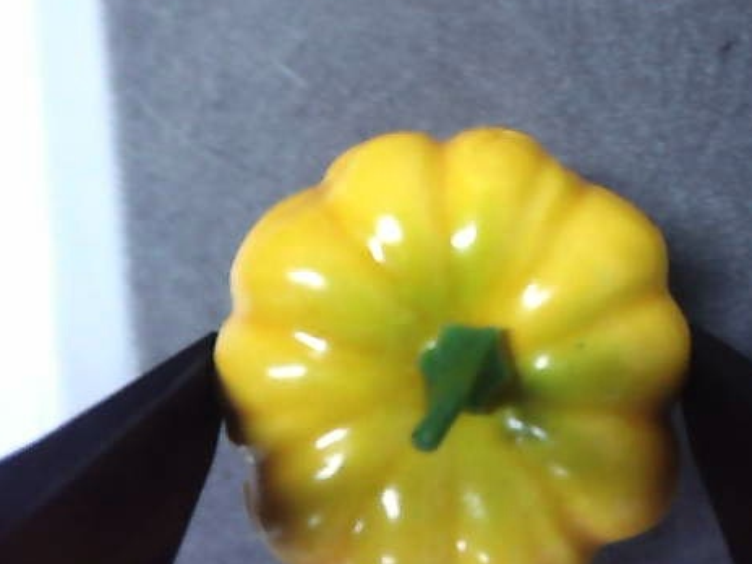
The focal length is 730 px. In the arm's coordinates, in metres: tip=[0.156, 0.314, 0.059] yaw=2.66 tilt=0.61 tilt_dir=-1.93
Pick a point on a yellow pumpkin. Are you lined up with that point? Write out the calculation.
Yellow pumpkin: pixel (454, 346)
Where the gripper would land, going straight down: (456, 355)
Gap right in the picture ≈ 0.002 m
Gap up in the picture ≈ 0.001 m
Picture right, in the arm's axes = (cos(yaw), sin(yaw)) = (cos(2.66), sin(2.66)) = (-0.886, 0.463)
Picture up, in the arm's axes = (-sin(yaw), cos(yaw)) = (-0.463, -0.886)
Move = gap right × picture right + gap up × picture up = 0.002 × (-0.886, 0.463) + 0.001 × (-0.463, -0.886) = (-0.002, 0.000) m
Goal = tip + move = (0.156, 0.314) + (-0.002, 0.000) = (0.154, 0.314) m
Distance to move = √((-0.002)² + 0.000²) = 0.002 m
Lined up (within 0.02 m)? 0.002 < 0.02, so yes
